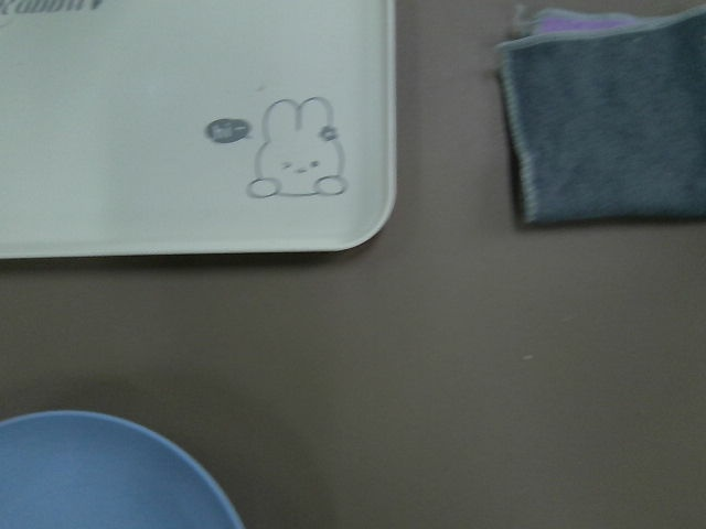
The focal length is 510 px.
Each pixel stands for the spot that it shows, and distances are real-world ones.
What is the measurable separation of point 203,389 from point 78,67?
0.693 feet

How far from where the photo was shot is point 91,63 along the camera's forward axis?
1.022 feet

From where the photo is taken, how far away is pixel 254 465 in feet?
0.88

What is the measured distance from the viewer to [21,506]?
25.8 cm

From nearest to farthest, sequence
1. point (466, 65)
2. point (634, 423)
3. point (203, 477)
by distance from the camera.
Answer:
point (203, 477) → point (634, 423) → point (466, 65)

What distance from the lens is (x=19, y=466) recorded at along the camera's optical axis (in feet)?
0.83

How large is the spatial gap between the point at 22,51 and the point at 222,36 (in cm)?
12.8

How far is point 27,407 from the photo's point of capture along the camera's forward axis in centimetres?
28.4

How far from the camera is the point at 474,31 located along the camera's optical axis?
0.965ft

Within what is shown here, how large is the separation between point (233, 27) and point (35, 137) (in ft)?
0.45

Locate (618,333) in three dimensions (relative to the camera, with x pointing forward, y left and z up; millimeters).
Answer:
(266, -139, -37)

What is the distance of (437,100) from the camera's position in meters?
0.29

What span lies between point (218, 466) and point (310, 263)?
11.9cm

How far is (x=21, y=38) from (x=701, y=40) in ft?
1.31

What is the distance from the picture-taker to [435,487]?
261 mm

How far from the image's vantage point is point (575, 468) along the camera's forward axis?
259mm

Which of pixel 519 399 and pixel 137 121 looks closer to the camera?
pixel 519 399

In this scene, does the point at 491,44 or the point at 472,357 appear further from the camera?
the point at 491,44

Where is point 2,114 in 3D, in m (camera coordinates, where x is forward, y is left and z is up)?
(0.311, 0.215, 0.091)

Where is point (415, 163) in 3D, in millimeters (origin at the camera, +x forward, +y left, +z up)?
(287, -35, 56)

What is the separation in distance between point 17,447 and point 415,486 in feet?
0.65

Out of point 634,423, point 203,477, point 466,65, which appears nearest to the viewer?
point 203,477

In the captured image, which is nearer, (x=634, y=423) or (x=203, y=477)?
(x=203, y=477)
